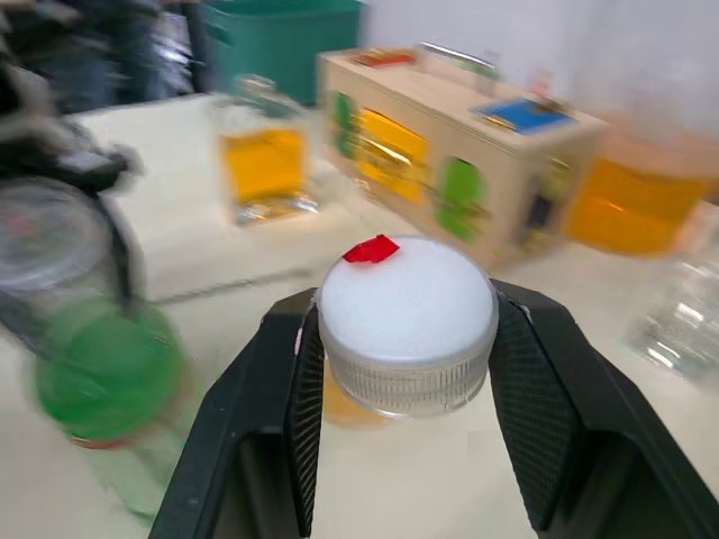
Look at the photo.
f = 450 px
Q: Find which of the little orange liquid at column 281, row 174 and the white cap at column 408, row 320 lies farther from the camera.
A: The little orange liquid.
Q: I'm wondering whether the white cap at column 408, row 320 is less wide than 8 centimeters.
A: Yes.
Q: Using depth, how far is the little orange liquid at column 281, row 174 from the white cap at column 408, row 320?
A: 40.8 centimeters.
